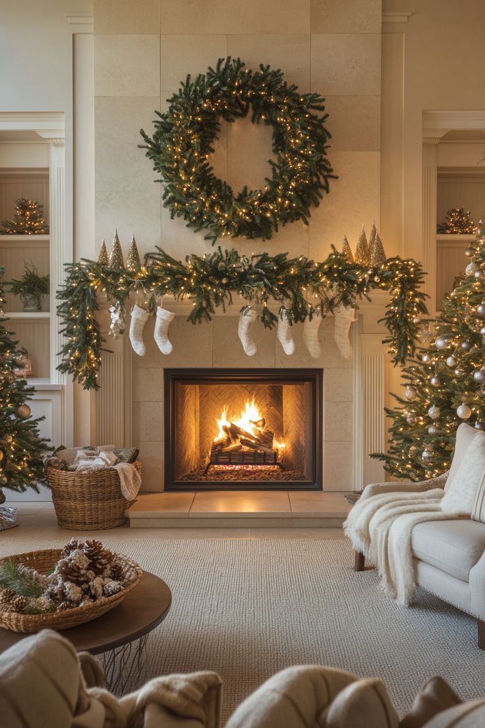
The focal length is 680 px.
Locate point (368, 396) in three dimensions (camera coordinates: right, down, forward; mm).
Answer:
(945, 246, 5129)

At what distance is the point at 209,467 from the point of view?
5.49 meters

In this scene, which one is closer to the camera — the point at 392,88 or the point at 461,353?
the point at 461,353

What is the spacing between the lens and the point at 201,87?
483cm

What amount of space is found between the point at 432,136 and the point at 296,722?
5120 millimetres

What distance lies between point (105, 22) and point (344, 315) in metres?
2.75

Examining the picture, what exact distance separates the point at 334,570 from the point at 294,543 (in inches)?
21.7

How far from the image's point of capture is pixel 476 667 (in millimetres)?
2535

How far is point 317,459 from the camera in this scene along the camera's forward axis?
208 inches

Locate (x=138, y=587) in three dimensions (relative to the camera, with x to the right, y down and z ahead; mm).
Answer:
(-393, 845, 2580)

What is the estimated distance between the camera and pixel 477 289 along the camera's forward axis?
403 centimetres

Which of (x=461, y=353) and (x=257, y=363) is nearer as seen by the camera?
(x=461, y=353)

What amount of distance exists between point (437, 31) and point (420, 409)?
2938 millimetres

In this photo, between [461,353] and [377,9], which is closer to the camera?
[461,353]

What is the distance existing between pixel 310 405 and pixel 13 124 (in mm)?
3148

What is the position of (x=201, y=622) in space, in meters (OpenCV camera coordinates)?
(-0.18, 1.12, 2.96)

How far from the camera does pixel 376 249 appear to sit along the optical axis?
4875mm

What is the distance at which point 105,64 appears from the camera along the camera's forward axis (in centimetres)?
499

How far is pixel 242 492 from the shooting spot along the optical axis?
5.18m

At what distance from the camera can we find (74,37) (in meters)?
5.17

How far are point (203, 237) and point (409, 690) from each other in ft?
11.3
